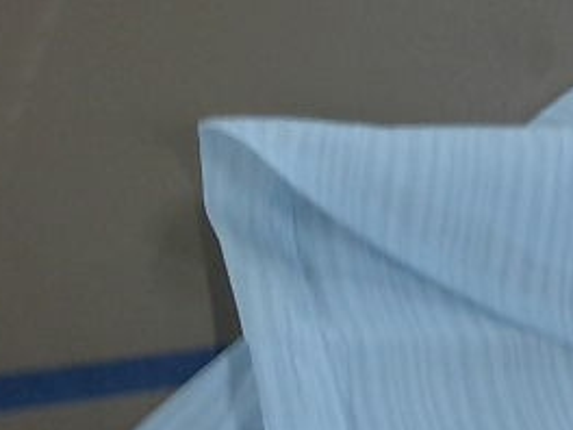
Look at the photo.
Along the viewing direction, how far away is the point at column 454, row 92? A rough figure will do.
0.30 metres
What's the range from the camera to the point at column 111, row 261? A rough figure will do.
0.27 metres
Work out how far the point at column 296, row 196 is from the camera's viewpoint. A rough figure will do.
0.27 metres
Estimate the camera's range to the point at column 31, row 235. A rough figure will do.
0.27 metres
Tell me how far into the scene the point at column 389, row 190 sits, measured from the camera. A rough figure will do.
0.26 metres
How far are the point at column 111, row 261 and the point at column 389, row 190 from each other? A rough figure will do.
0.08 metres
